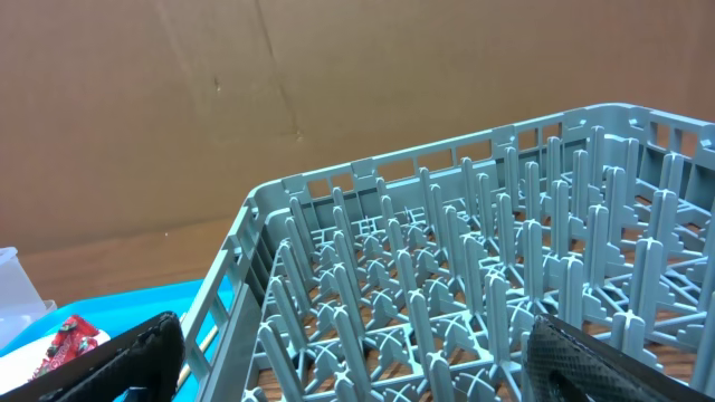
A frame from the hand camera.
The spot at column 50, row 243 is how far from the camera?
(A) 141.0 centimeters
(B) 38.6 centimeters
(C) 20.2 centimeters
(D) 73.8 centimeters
(D)

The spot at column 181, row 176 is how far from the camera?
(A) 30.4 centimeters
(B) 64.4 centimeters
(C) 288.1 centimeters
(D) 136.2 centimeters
(B)

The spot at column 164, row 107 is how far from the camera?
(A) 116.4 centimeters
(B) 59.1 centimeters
(B)

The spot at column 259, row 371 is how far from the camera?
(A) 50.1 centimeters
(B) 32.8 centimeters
(B)

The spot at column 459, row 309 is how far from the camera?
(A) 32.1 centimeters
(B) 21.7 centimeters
(A)

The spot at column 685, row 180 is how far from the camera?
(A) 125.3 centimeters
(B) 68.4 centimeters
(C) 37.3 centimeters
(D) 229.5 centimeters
(C)

